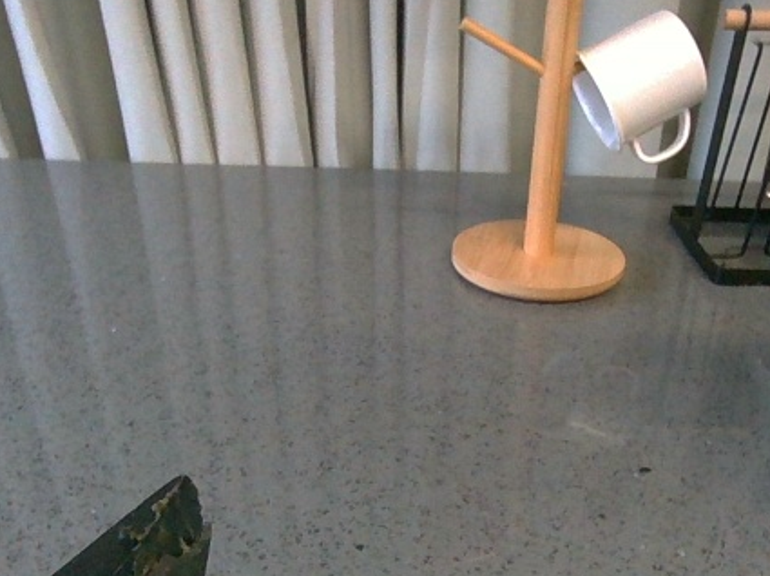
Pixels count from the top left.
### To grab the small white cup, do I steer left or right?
right

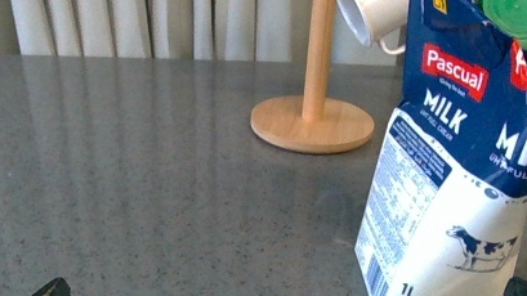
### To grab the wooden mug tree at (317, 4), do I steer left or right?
right

